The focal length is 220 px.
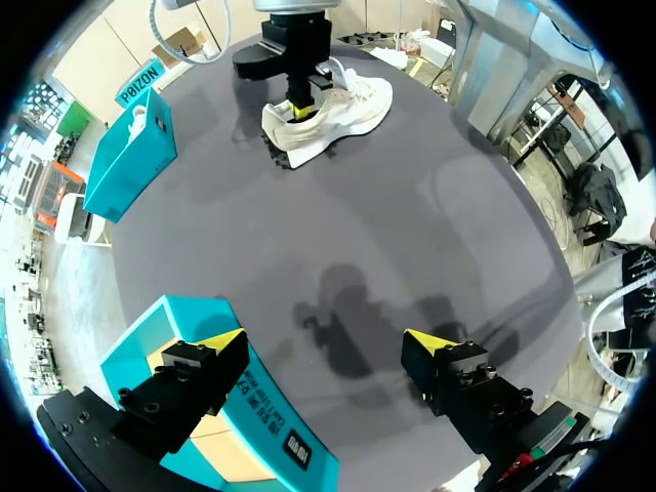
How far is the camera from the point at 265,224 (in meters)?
0.354

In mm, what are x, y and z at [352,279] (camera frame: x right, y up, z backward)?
(39, -42, -320)

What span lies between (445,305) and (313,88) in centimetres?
38.2

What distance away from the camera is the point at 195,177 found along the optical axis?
40.3cm

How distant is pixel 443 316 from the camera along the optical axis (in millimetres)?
291

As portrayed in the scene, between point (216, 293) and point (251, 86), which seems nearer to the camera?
point (216, 293)

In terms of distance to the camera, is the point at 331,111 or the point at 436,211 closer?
the point at 331,111

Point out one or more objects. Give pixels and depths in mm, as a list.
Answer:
- shoe [334, 107]: 293 mm

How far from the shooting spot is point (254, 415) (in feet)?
0.647

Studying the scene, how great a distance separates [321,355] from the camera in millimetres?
299

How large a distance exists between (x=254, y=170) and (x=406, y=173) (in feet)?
0.927

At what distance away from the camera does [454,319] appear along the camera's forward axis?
0.287 meters

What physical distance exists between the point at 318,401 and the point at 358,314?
157 millimetres

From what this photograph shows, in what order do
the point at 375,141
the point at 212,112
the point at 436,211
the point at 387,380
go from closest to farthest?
the point at 387,380
the point at 436,211
the point at 375,141
the point at 212,112

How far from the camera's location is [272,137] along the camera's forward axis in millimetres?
307

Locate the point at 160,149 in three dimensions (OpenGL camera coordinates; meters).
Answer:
(-0.410, 0.251, -0.375)

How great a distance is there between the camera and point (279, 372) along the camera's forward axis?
29.8 centimetres

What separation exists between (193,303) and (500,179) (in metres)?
0.586
